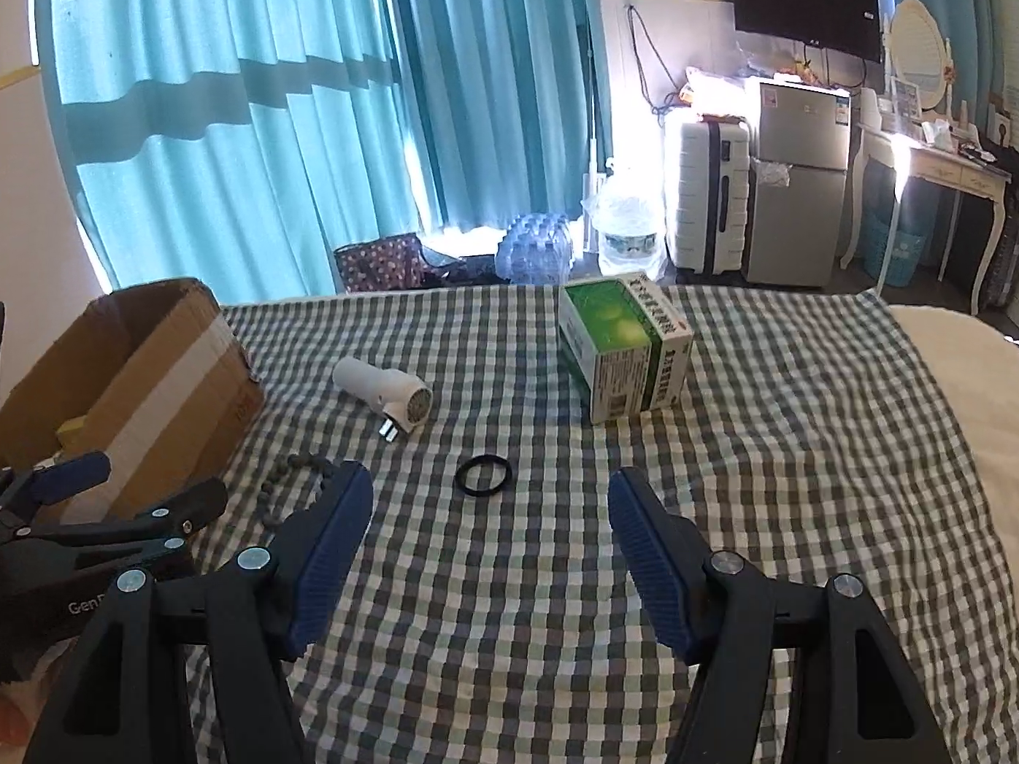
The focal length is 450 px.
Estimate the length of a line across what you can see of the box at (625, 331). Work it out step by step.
Real size: about 10.5 cm
Opposite edges: (612, 277), (646, 409)
Size in the image = sqrt((646 - 612)^2 + (409 - 277)^2) = 136 px
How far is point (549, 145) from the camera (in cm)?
180.3
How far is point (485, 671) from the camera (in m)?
0.203
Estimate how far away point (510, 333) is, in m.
0.424
